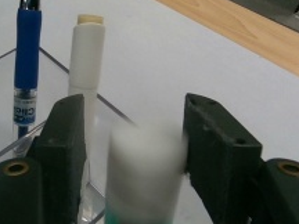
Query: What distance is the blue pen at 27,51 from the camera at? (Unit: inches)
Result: 5.3
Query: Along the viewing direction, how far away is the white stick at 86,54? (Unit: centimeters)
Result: 11.3
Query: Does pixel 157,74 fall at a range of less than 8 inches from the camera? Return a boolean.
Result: false
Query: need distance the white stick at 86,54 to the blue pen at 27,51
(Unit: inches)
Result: 1.6
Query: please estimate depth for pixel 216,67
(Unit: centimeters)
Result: 30.0
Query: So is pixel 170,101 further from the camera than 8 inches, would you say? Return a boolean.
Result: true
